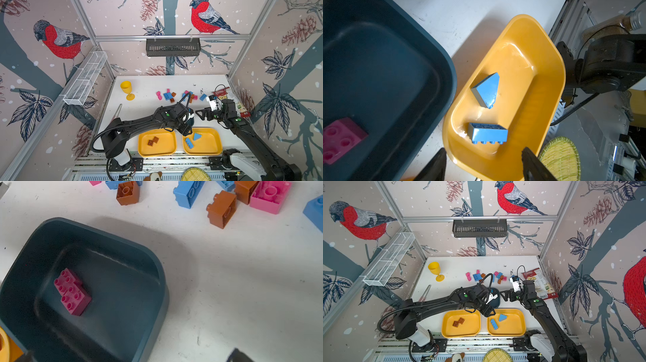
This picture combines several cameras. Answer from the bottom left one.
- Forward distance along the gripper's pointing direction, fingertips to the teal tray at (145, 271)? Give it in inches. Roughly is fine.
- 7 inches
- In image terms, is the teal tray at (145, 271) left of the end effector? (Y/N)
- N
